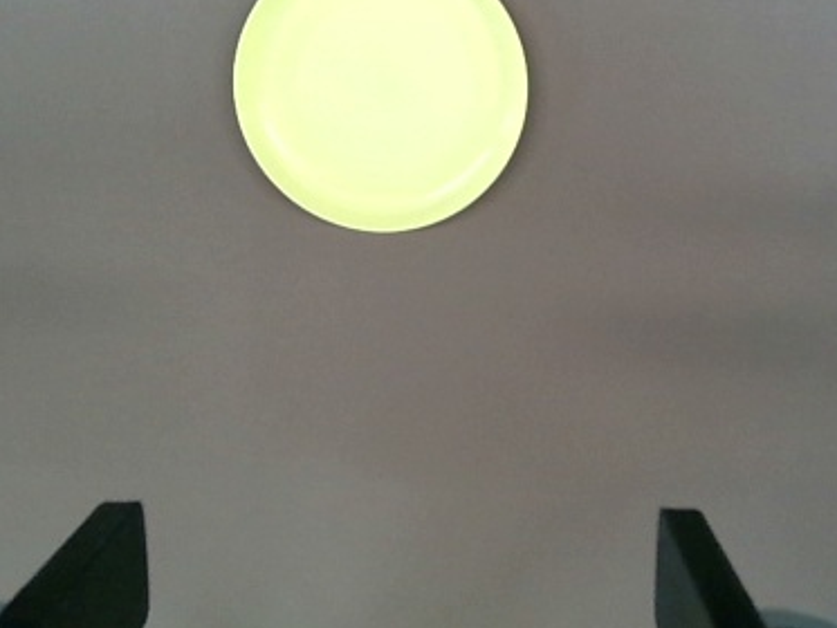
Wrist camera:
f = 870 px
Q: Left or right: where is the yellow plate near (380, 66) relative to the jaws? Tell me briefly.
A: Left, as far as I can tell.
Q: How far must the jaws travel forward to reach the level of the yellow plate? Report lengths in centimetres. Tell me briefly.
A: Approx. 40.7 cm.
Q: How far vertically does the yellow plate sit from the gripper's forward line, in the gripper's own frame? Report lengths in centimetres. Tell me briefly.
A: You need 10.8 cm up.
